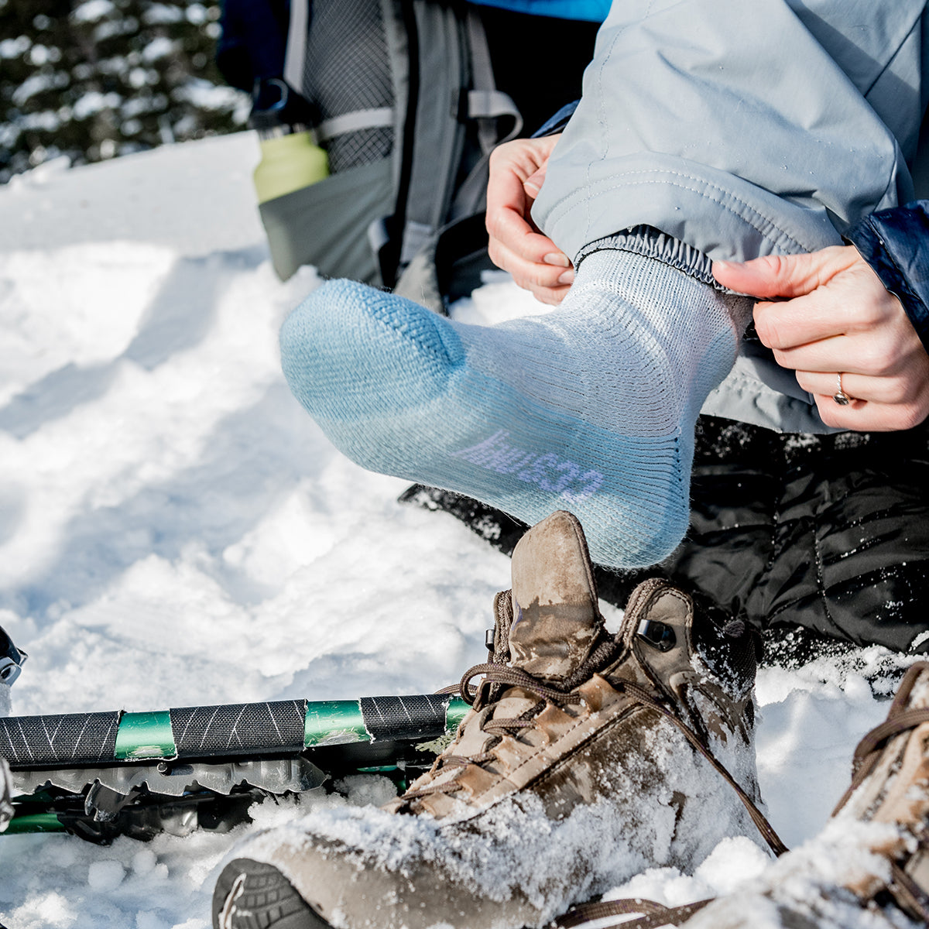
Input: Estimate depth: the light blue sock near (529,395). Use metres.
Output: 0.659 m
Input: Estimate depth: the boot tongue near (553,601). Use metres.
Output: 0.640 m
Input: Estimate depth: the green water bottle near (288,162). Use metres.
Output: 1.320 m
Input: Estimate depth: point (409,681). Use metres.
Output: 0.805 m
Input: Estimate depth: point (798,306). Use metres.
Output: 0.726 m
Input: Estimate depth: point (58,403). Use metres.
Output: 1.232 m
